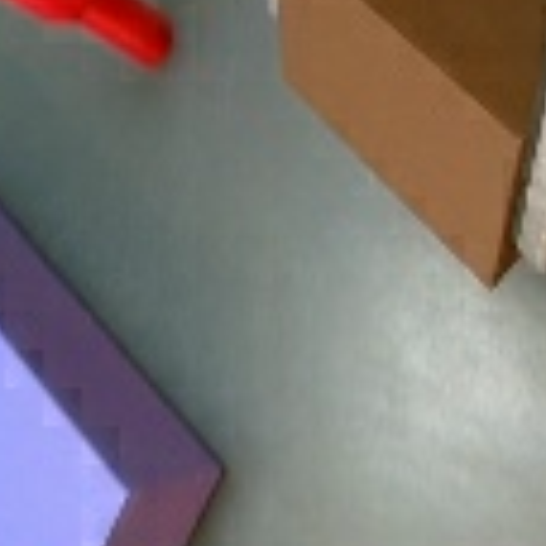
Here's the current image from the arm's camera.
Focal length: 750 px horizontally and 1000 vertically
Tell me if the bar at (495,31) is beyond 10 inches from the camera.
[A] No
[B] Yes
A

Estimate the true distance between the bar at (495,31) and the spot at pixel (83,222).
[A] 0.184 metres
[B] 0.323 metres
A

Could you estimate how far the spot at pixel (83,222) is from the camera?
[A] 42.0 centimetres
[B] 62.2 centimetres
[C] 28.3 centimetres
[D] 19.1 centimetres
C

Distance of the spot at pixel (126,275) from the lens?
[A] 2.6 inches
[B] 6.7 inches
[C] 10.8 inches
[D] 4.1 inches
C

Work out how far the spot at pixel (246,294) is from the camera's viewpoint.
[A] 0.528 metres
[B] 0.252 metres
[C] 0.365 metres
B

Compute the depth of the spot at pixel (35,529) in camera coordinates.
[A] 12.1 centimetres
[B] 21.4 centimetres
B

